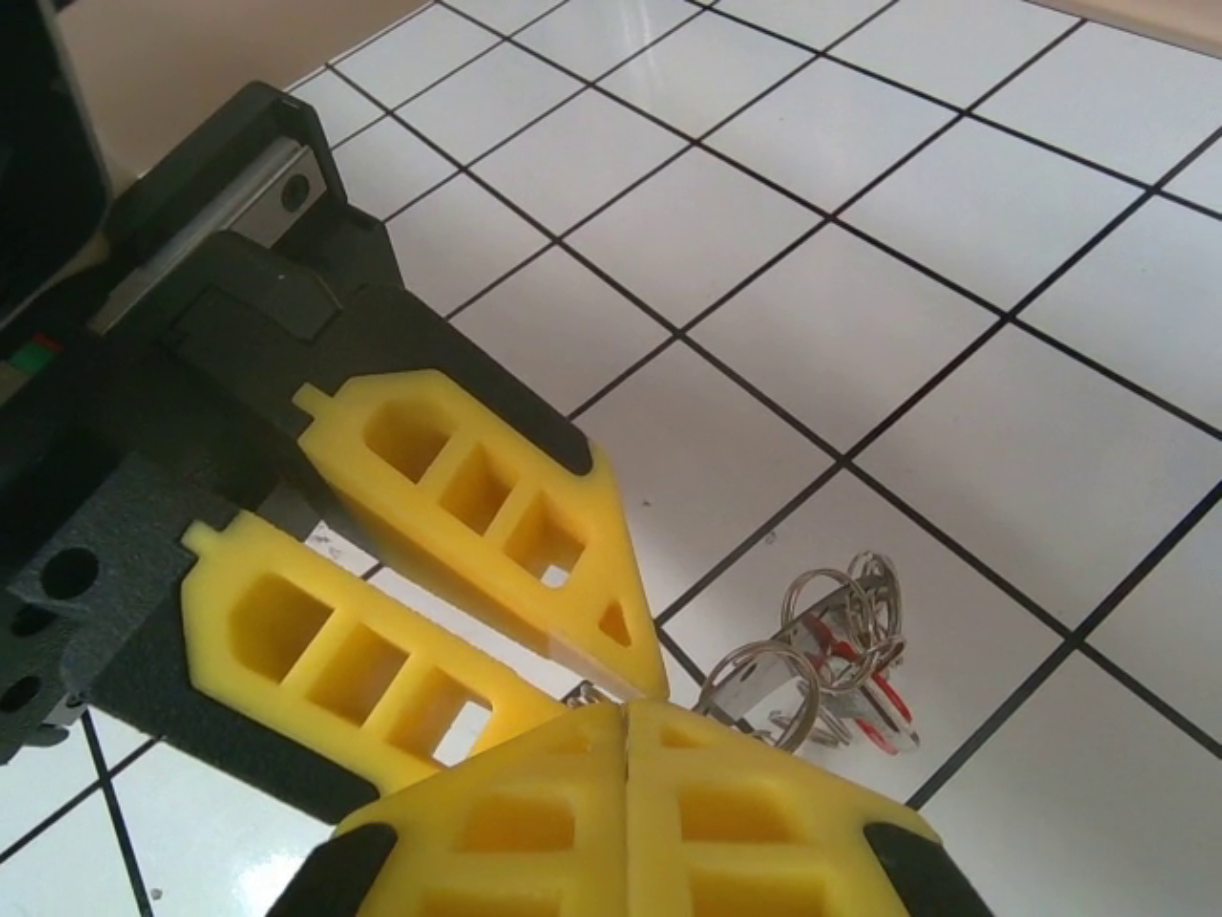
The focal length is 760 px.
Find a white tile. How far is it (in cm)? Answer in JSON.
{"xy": [1058, 476], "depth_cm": 27.7}
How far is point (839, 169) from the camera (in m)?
0.387
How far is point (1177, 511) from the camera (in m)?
0.261
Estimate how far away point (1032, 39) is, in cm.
40.9
